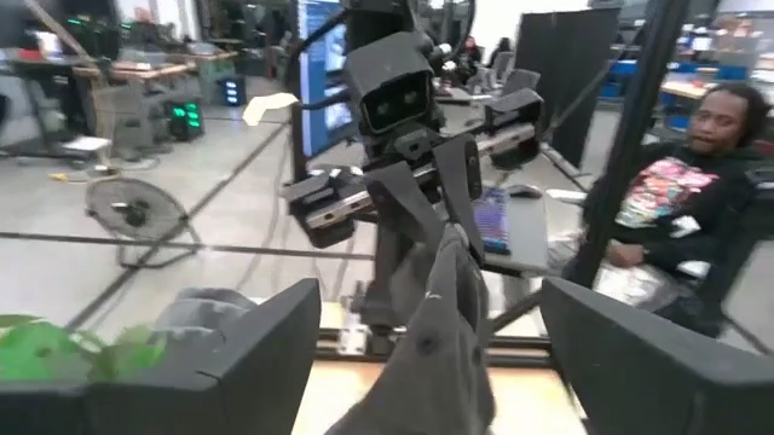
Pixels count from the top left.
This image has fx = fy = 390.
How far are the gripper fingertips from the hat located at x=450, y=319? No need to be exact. roughly 3 inches
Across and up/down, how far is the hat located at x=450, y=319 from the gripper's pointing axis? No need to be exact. right 1 inch, down 2 inches
